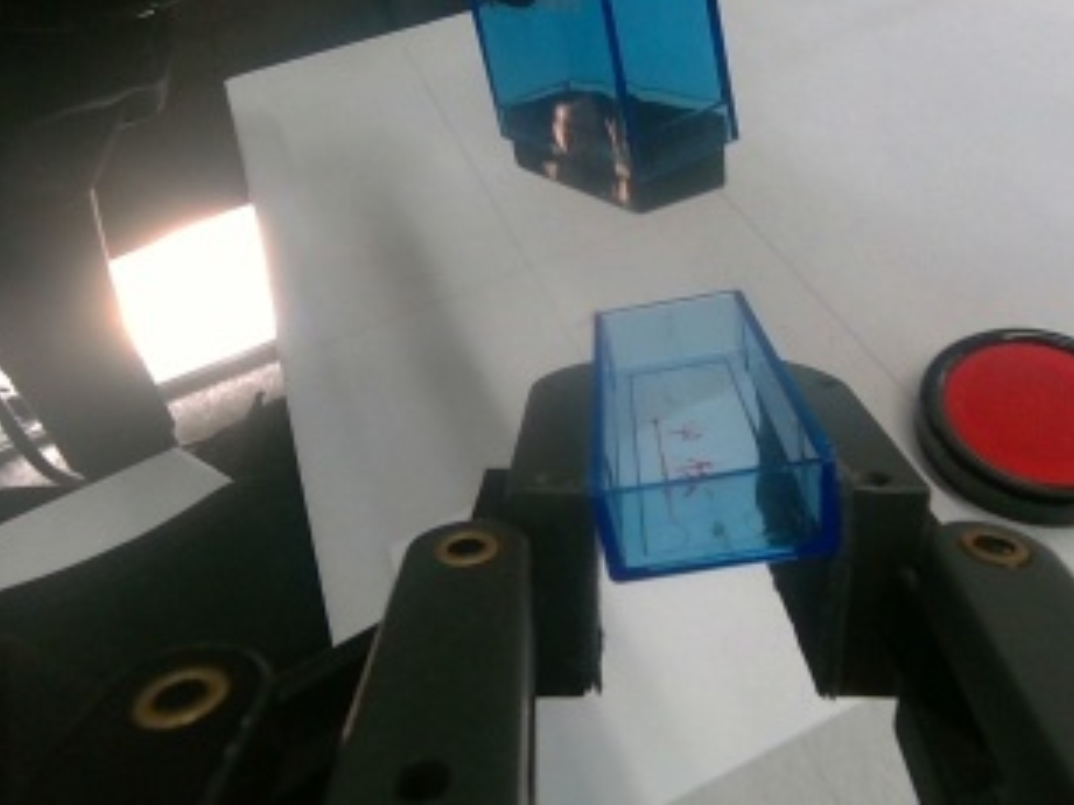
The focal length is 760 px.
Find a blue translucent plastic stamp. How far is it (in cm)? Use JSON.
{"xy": [711, 376], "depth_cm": 10.6}
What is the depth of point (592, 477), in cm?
7.9
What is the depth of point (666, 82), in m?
0.114
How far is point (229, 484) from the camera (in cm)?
30.0
